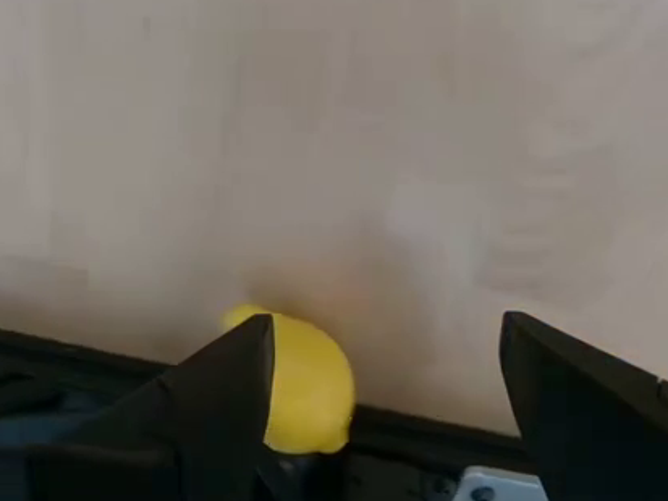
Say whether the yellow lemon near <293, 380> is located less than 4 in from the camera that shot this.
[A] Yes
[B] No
[B]
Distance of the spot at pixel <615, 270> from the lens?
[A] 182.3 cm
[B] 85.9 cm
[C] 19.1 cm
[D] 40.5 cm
[C]
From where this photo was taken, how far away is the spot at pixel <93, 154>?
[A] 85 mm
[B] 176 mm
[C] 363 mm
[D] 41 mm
[B]
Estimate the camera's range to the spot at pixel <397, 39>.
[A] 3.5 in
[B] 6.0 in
[B]
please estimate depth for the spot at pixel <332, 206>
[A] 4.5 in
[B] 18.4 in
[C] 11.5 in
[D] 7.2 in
[D]
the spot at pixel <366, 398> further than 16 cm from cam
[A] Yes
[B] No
[A]
